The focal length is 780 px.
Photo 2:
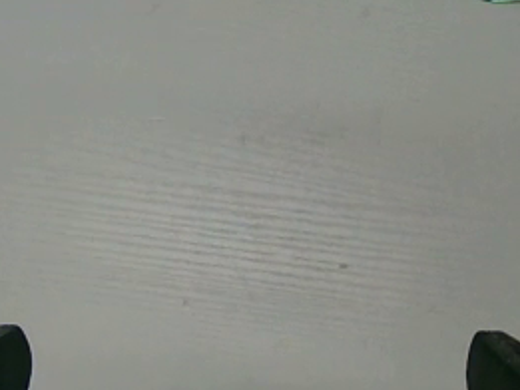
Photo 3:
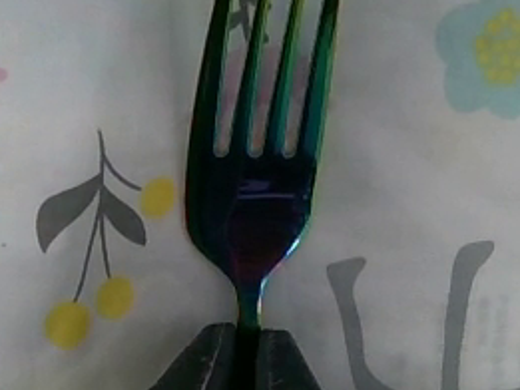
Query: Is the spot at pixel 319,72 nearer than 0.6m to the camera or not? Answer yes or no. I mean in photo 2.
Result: Yes.
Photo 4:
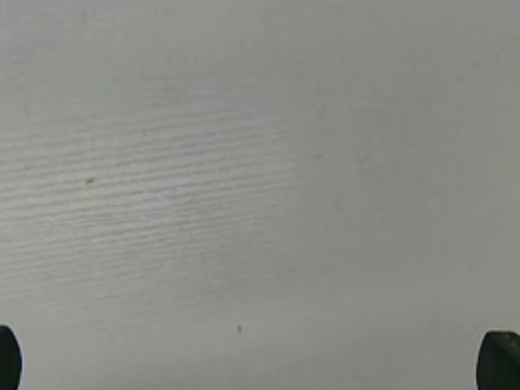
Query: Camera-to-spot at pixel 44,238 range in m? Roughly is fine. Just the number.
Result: 0.34
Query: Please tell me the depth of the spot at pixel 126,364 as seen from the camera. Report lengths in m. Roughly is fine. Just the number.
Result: 0.34
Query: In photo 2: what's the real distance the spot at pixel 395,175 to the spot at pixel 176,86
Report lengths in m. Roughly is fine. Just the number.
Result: 0.11
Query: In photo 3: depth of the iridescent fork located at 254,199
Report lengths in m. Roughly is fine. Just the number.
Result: 0.13
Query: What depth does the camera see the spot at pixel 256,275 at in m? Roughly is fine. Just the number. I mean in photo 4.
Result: 0.35
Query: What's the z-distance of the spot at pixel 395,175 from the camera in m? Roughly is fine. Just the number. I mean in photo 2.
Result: 0.37
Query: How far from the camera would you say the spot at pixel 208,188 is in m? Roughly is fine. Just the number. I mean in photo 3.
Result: 0.13
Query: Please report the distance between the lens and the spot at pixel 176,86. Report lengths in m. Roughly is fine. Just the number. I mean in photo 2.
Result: 0.37
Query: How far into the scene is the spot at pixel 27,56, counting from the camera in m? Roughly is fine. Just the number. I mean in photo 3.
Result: 0.12
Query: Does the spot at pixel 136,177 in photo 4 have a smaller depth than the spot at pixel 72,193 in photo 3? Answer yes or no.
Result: No.
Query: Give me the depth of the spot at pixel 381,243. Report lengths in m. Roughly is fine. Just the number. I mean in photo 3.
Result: 0.15
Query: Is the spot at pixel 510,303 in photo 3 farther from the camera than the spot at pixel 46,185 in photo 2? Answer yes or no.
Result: No.
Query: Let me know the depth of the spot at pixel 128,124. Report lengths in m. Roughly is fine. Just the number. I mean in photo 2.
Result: 0.37
